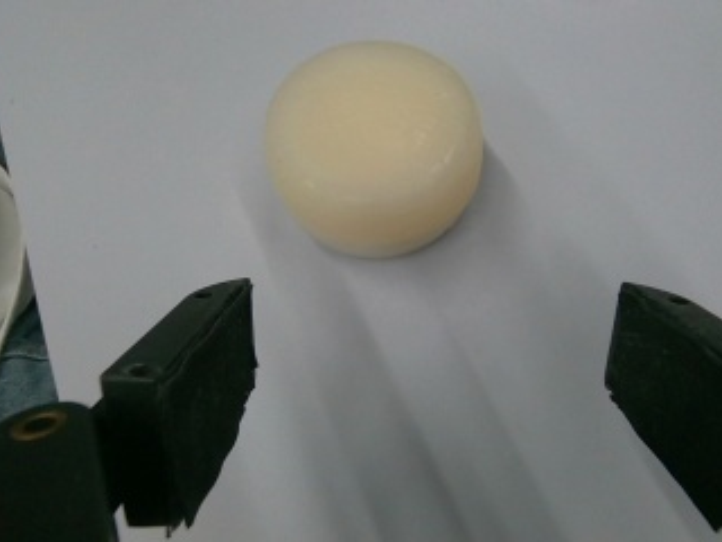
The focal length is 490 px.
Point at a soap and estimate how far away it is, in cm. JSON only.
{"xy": [377, 147], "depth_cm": 13.7}
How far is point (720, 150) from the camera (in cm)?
17.0
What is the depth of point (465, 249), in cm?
16.1
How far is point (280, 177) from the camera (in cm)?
14.4
